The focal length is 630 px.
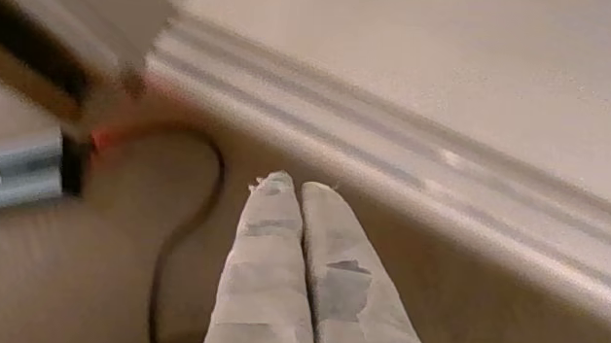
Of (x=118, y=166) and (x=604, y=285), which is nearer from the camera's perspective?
(x=604, y=285)

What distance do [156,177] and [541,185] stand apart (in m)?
0.530

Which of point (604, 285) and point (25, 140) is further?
point (25, 140)

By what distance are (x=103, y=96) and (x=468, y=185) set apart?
1.942 ft

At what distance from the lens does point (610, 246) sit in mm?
690

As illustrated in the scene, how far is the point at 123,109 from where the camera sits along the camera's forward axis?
3.241ft

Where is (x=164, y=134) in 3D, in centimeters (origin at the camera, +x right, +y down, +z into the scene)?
(-21.6, -5.6, 95.3)

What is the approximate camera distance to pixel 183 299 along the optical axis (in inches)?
33.59

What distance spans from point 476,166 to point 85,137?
0.605 meters

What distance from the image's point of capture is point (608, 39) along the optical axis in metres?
0.743

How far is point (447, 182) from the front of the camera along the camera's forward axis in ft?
2.461

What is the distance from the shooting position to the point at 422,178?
760mm

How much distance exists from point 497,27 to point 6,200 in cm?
74.1

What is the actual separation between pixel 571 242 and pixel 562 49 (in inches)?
8.73

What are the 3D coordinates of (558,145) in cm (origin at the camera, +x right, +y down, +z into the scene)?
(28.0, -2.7, 72.9)

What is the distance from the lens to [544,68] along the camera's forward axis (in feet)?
2.475

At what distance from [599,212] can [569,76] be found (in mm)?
158

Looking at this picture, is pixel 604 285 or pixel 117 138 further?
pixel 117 138

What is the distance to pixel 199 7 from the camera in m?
0.911

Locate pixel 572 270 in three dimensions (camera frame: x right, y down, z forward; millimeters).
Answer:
(288, 109, 697)

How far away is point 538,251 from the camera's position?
71.0 centimetres
